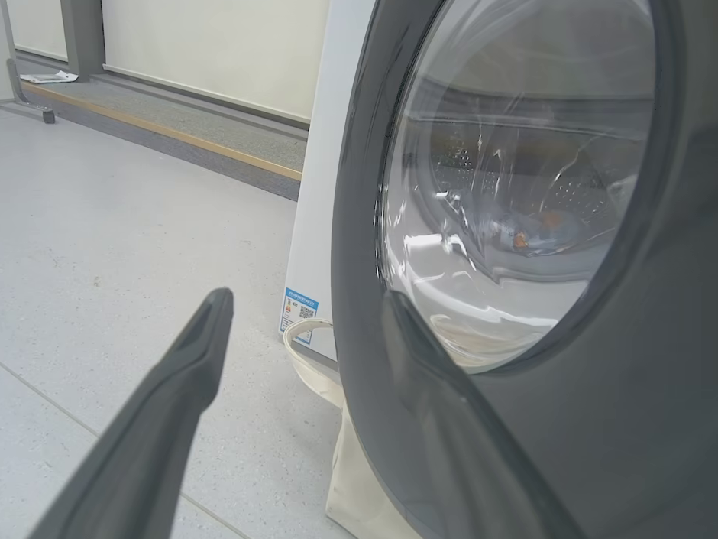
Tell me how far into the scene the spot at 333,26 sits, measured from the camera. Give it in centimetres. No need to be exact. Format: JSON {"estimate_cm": 43}
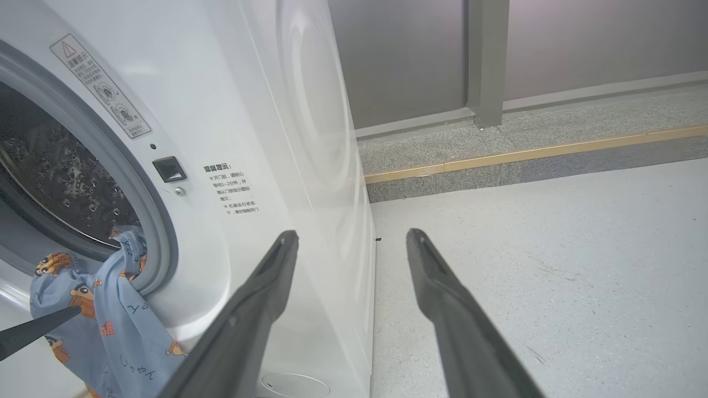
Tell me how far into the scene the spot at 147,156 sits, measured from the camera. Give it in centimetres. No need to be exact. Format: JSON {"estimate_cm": 23}
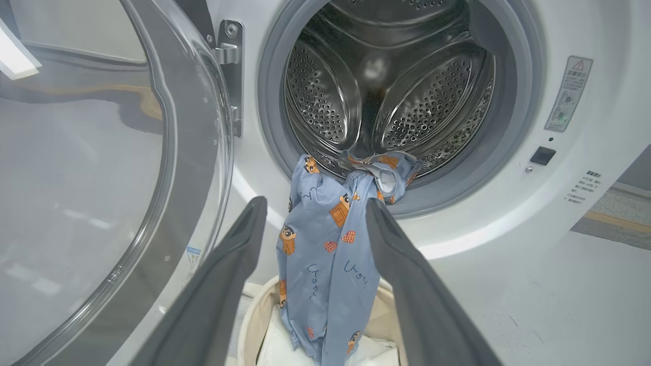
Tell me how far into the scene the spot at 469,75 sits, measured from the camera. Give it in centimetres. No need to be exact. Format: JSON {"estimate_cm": 57}
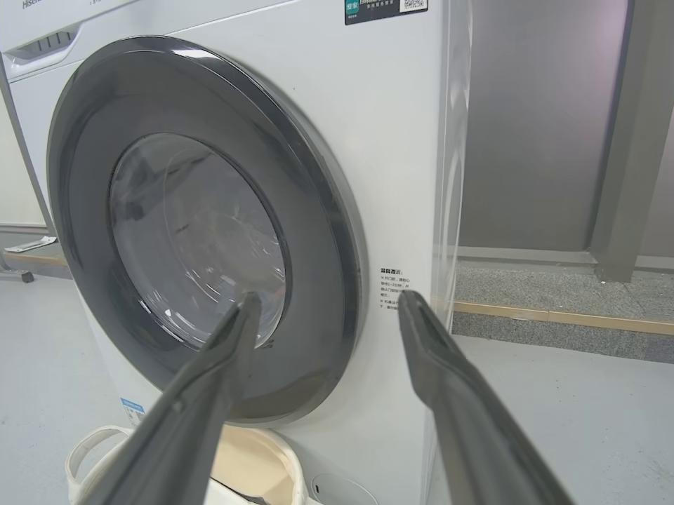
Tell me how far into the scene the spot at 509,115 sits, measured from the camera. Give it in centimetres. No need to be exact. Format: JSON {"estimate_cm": 107}
